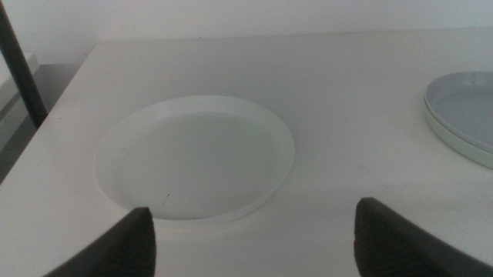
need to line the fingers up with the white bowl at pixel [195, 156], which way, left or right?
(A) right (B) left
(B) left
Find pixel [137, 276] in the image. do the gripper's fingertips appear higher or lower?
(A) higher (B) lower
(A) higher
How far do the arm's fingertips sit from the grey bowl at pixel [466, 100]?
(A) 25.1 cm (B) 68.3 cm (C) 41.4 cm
(C) 41.4 cm
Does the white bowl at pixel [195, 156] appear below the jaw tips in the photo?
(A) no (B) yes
(A) no
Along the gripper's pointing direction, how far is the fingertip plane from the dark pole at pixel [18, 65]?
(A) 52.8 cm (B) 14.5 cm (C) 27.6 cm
(C) 27.6 cm
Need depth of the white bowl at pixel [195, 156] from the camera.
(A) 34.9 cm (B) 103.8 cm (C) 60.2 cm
(A) 34.9 cm
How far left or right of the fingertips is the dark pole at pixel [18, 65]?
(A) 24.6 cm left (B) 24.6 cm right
(A) 24.6 cm left
